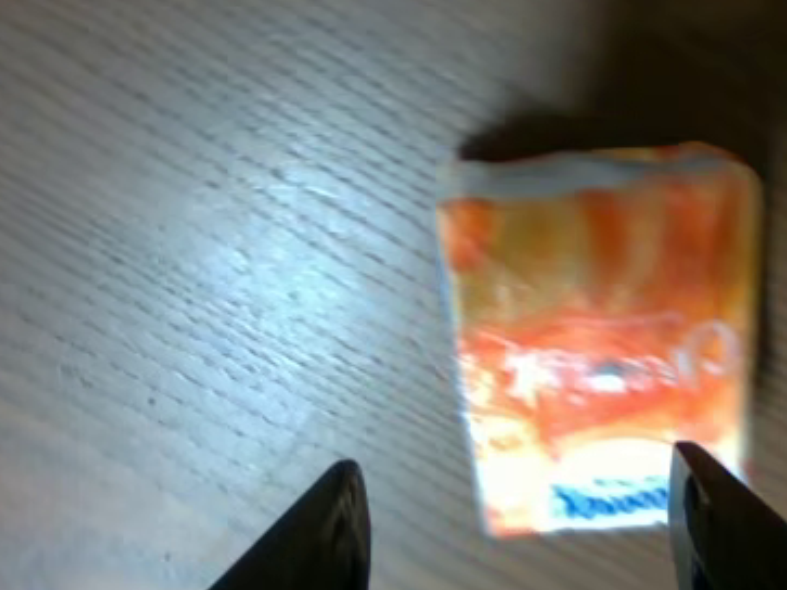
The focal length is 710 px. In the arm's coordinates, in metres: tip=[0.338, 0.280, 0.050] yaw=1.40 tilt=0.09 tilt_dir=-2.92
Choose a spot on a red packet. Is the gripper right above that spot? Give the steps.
Red packet: at (599, 239)
Spot straight below the gripper: (505, 394)
Offset right in the image ≈ 0.015 m
Offset up in the image ≈ 0.028 m
Image right, in the arm's axes = (cos(yaw), sin(yaw)) = (cos(1.40), sin(1.40)) = (0.170, 0.985)
Image up, in the arm's axes = (-sin(yaw), cos(yaw)) = (-0.985, 0.170)
Move = offset right × image right + offset up × image up = 0.015 × (0.170, 0.985) + 0.028 × (-0.985, 0.170) = (-0.025, 0.020) m
New position = tip + move = (0.338, 0.280) + (-0.025, 0.020) = (0.313, 0.300) m
Length of the move = √((-0.025)² + 0.020²) = 0.032 m
Lined up (within 0.02 m)? 0.032 ≥ 0.02, so no
